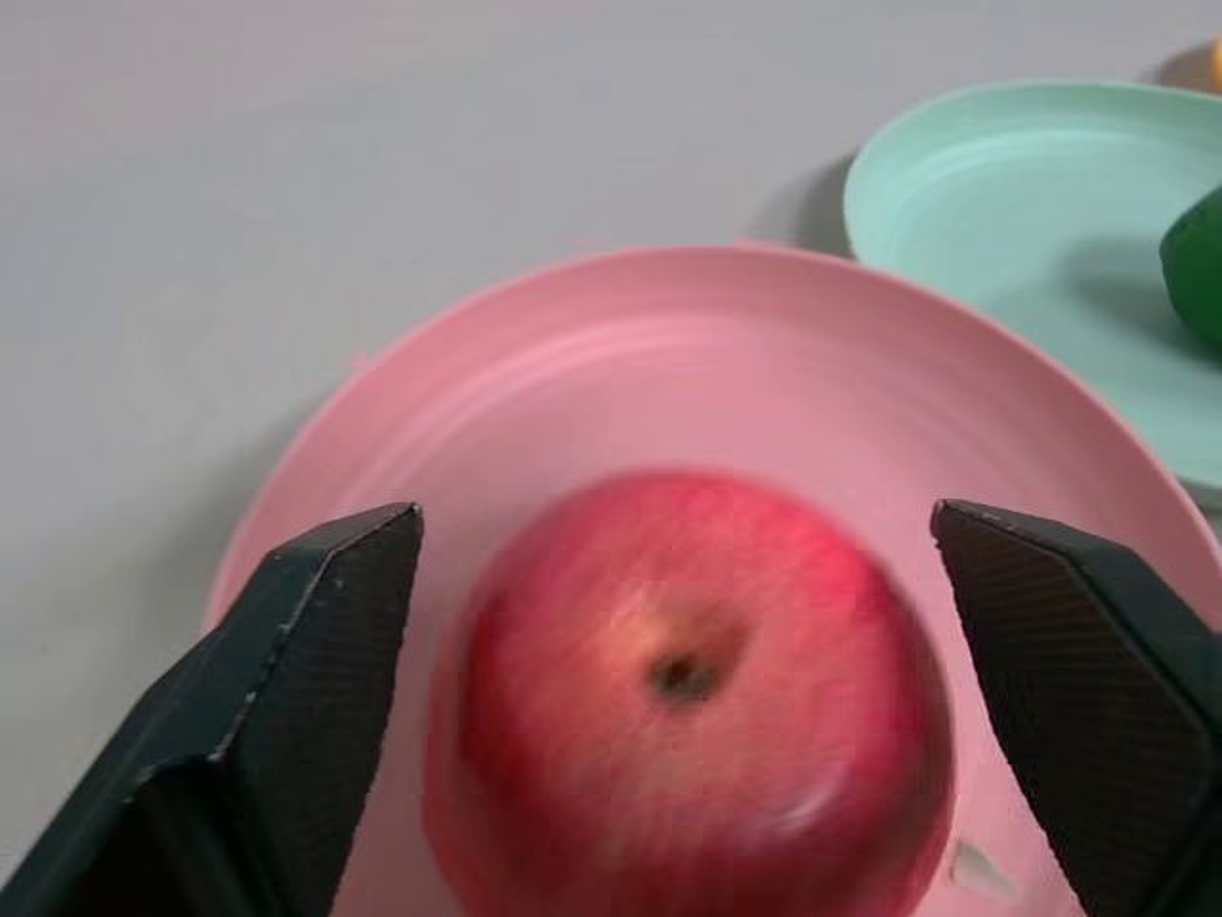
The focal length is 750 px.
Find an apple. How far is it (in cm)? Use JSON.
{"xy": [688, 709], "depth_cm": 8.5}
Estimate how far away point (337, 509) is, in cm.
17.7
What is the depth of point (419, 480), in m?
0.19
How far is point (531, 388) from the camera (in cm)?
20.5
